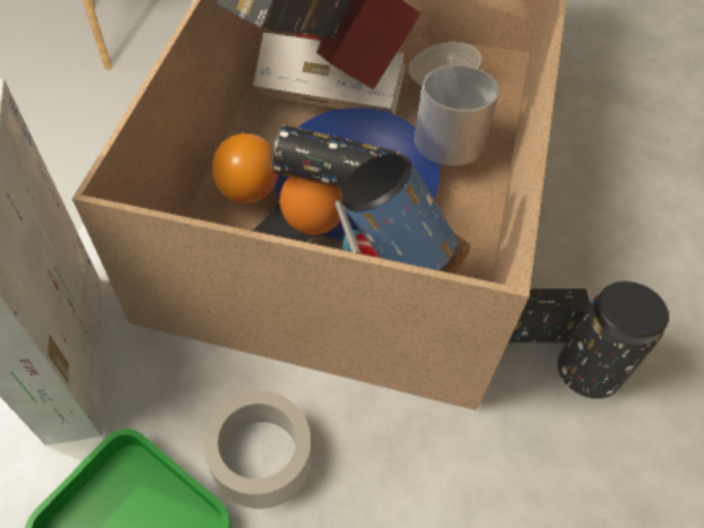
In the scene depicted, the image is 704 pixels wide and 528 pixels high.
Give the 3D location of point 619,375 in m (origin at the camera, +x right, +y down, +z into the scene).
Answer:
(0.258, 0.109, 0.693)

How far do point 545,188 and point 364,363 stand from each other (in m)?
0.370

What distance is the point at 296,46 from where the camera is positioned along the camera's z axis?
0.921m

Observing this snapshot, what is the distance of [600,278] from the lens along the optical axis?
833mm

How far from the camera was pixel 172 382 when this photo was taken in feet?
2.401

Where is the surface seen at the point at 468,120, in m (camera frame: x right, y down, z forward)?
(0.133, -0.165, 0.810)

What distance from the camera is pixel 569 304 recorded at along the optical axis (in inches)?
28.77

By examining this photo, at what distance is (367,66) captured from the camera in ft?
2.924

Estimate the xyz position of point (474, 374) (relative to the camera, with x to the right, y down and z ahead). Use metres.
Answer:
(0.116, 0.106, 0.668)

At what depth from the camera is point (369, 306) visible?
2.024ft

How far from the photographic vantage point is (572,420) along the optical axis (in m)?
0.727

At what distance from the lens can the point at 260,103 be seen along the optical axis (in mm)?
990

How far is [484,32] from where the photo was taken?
41.51 inches

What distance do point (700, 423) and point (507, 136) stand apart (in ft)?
1.412
